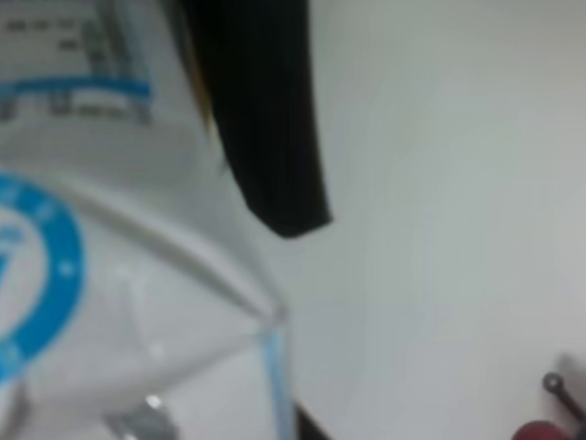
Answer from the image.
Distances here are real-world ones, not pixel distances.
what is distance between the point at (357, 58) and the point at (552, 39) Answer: 6.4 cm
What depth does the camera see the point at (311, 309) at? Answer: 39.6 cm
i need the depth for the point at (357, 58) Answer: 38.9 cm
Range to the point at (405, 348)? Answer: 38.0 cm
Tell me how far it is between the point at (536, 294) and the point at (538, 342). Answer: 1.4 cm
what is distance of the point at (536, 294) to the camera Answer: 36.0 cm
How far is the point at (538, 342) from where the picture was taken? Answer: 35.8 cm
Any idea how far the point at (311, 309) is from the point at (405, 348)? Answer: 3.6 cm
